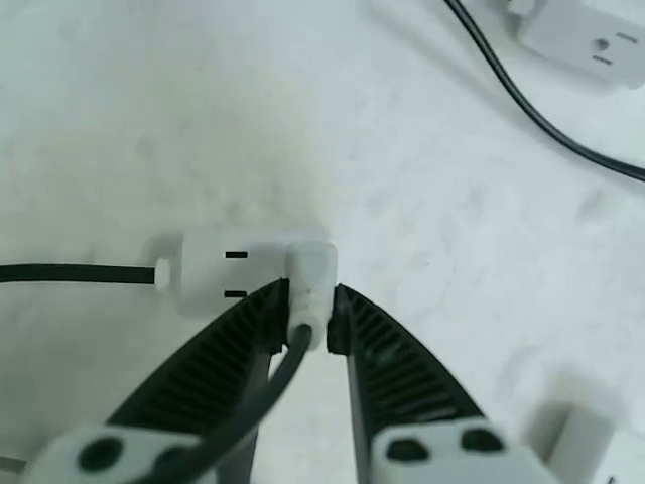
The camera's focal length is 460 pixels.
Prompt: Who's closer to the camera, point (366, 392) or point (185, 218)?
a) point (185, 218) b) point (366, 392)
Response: b

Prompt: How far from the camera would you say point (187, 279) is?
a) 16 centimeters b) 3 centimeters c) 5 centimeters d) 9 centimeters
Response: a

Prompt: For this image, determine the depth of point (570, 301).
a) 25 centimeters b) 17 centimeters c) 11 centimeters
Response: b

